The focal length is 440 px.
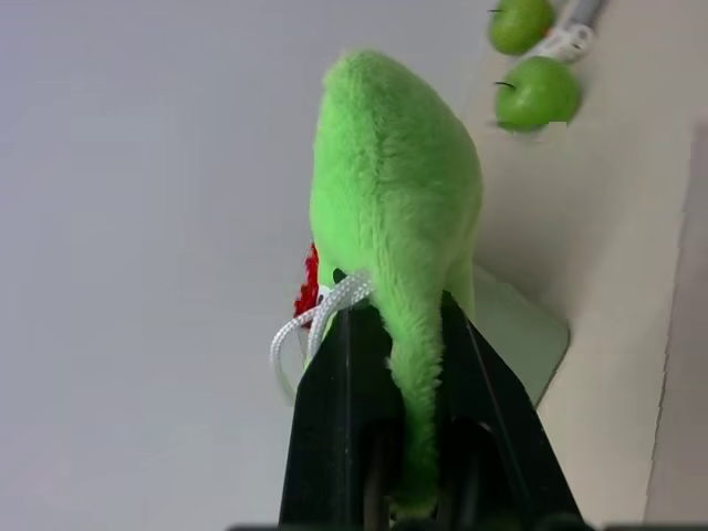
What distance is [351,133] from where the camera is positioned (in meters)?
0.078

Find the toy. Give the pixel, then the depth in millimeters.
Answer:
(399,199), 75 millimeters

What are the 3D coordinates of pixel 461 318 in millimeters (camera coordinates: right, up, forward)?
(18, -8, 72)

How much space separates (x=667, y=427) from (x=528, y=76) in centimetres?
32.4

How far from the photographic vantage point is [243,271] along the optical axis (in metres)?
0.591

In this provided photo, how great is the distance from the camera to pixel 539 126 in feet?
1.419

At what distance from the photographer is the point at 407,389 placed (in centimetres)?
6.3

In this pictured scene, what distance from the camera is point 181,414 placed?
573 mm

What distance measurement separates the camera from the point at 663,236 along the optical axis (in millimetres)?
313

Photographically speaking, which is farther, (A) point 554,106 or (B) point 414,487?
(A) point 554,106

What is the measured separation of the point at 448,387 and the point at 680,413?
290 mm

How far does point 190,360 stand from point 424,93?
1.849ft

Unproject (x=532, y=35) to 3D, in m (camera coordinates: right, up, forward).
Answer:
(0.213, 0.276, 0.512)

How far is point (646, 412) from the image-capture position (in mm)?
287

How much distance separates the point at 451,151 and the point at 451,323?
3.3 centimetres

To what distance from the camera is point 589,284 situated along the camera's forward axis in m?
0.361

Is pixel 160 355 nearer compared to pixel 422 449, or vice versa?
pixel 422 449

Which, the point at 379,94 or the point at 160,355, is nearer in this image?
the point at 379,94
